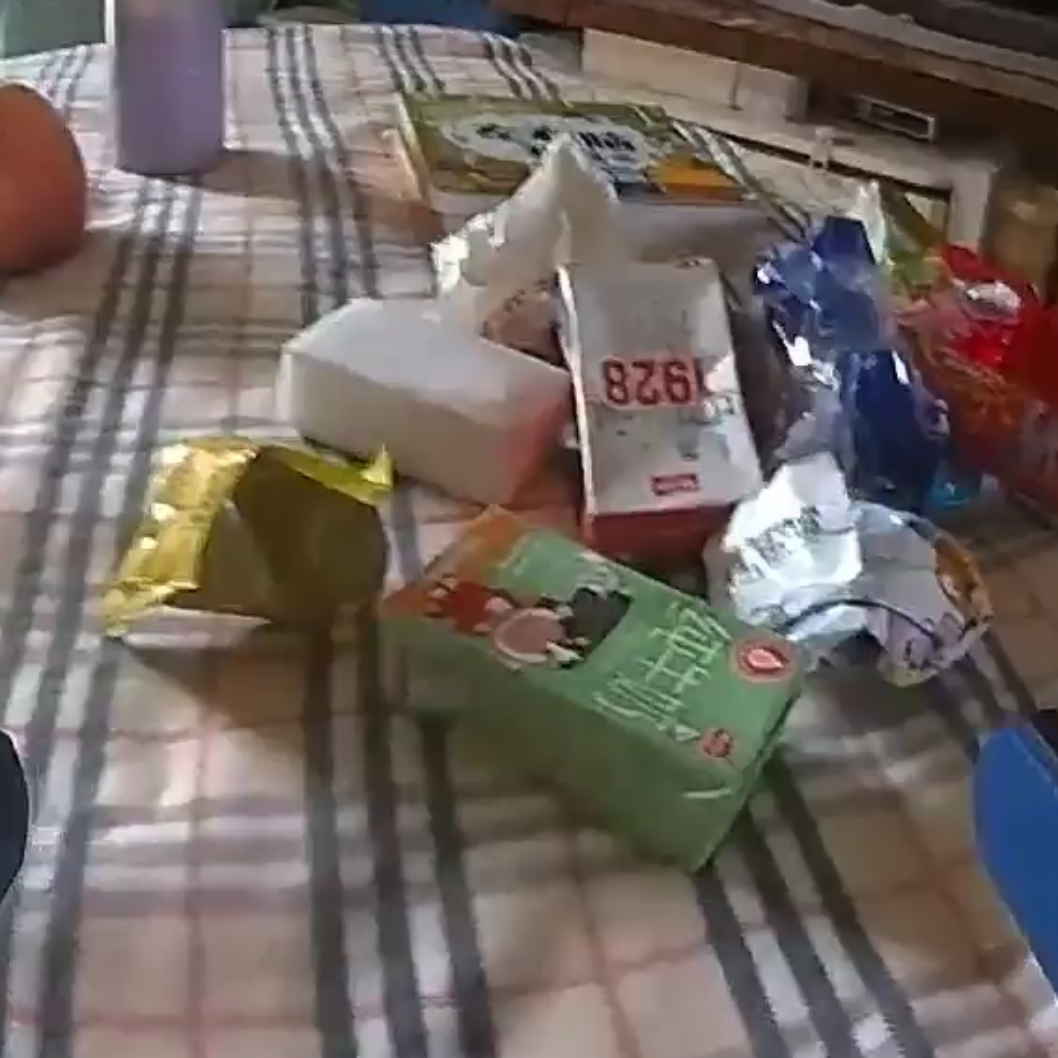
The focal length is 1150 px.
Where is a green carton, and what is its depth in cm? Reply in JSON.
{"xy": [601, 667], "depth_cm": 23.8}
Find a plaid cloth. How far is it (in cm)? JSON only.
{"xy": [303, 984], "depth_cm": 19.6}
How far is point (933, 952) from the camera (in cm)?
20.7
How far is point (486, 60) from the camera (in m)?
0.802
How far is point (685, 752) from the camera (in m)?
0.219
